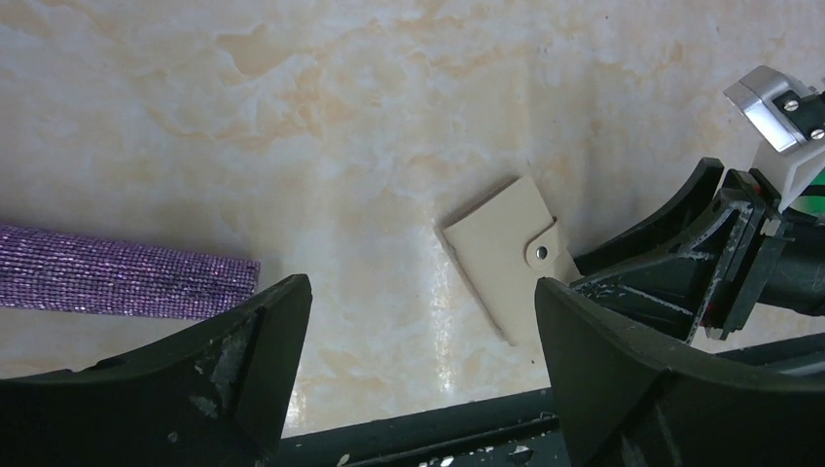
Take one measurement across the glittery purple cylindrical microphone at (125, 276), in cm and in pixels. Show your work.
Actual size ≈ 3.6 cm
Edge pixels: (120, 314), (130, 242)
Size in the image = sqrt((130 - 120)^2 + (314 - 242)^2) = 73 px
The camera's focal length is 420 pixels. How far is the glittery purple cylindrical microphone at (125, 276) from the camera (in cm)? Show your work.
Distance = focal length * actual size / size in the image = 420 * 3.6 / 73 = 20.7 cm
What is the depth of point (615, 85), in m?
0.345
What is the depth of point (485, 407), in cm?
32.0
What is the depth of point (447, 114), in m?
0.297
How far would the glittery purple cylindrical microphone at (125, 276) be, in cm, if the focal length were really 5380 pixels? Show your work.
Distance = focal length * actual size / size in the image = 5380 * 3.6 / 73 = 265.3 cm
